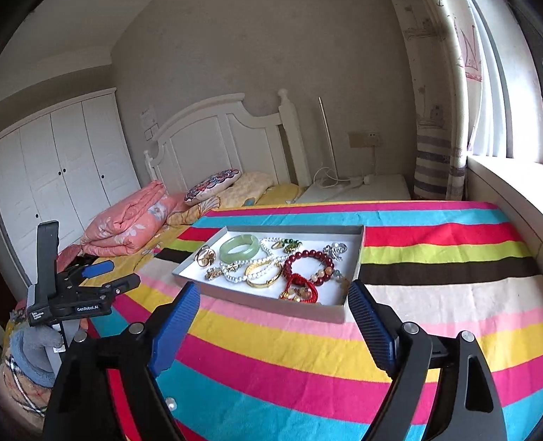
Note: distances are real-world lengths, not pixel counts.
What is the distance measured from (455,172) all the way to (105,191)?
263.9 cm

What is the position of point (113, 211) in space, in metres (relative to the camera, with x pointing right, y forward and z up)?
(-0.968, 1.075, 0.063)

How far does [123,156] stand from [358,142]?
90.79 inches

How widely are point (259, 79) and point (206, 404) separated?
1381 millimetres

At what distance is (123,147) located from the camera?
192.3 centimetres

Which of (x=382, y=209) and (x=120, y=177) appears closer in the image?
(x=382, y=209)

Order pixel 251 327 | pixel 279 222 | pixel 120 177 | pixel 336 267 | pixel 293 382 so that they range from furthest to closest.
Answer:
pixel 120 177
pixel 279 222
pixel 336 267
pixel 251 327
pixel 293 382

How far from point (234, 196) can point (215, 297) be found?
0.837 meters

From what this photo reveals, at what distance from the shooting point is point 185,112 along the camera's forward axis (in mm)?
1349

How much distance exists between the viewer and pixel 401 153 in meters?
0.944

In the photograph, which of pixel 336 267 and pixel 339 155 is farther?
pixel 339 155

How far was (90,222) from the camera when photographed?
163.5 centimetres

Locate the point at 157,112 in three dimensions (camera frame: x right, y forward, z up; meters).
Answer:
(-1.009, 1.555, 0.965)

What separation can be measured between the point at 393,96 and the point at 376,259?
0.975 meters

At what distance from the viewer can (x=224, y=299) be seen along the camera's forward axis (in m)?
0.293

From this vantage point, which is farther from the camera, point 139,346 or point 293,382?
point 293,382

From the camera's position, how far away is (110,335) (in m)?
0.258

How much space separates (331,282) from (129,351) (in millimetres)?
256

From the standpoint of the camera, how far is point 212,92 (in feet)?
4.125

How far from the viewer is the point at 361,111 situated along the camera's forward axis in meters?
0.945

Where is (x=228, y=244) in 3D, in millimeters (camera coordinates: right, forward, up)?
(-85, 416, -46)

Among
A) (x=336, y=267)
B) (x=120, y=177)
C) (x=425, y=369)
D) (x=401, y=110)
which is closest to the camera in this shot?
(x=425, y=369)

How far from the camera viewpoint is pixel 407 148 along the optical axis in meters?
0.917
